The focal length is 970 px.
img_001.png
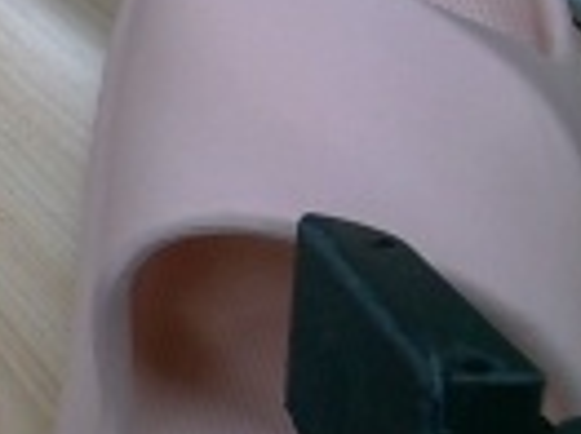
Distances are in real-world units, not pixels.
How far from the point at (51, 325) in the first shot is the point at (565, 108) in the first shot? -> approximately 11.2 cm
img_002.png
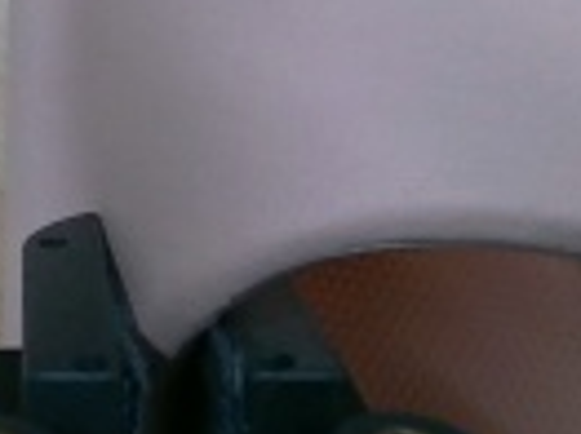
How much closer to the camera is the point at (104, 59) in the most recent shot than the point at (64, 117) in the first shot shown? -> 13.3 cm
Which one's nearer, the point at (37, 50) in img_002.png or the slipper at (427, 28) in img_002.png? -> the slipper at (427, 28) in img_002.png
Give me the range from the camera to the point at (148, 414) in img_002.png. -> approximately 8.3 cm
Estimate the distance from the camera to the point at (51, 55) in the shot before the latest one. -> approximately 23.4 cm
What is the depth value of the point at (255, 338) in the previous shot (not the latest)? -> approximately 20.5 cm
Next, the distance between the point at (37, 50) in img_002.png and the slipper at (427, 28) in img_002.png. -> approximately 7.2 cm
